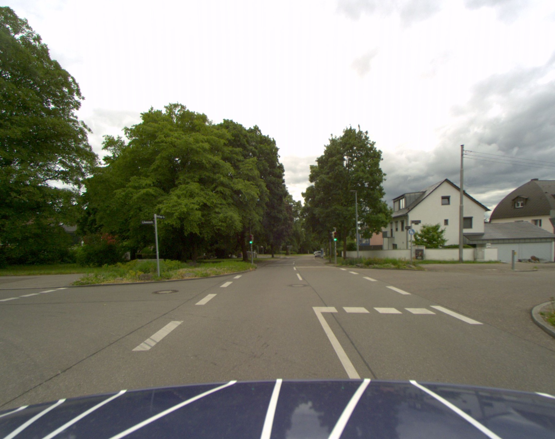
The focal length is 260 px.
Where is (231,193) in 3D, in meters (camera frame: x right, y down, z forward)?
(-3.88, -2.12, 22.53)

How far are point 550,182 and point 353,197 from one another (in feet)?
113

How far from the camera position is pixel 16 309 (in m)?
7.11

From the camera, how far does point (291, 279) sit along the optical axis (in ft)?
42.3

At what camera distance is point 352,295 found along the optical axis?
8.59 metres

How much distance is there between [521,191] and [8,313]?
54.3m

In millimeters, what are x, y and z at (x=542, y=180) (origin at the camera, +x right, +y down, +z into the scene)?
(38431, -5474, 38102)

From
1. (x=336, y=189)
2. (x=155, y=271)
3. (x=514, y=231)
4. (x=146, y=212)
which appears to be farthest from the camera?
(x=514, y=231)

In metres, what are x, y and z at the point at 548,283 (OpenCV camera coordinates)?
(11.47, 2.72, 10.62)

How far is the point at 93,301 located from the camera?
8.00m

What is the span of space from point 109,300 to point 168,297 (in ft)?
5.75

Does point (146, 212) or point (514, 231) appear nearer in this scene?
point (146, 212)

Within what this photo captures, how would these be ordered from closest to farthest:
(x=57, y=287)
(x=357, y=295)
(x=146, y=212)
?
(x=357, y=295) < (x=57, y=287) < (x=146, y=212)

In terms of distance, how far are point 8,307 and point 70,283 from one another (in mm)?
4952

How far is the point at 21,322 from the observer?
594cm

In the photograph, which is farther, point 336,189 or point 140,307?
point 336,189

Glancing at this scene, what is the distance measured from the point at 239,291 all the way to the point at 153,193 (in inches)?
537

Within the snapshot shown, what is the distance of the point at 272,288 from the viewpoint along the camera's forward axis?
987 centimetres

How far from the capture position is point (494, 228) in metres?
29.5

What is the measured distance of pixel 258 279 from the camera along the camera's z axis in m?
13.0

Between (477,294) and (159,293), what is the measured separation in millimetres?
11264

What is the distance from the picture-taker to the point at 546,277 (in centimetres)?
1279
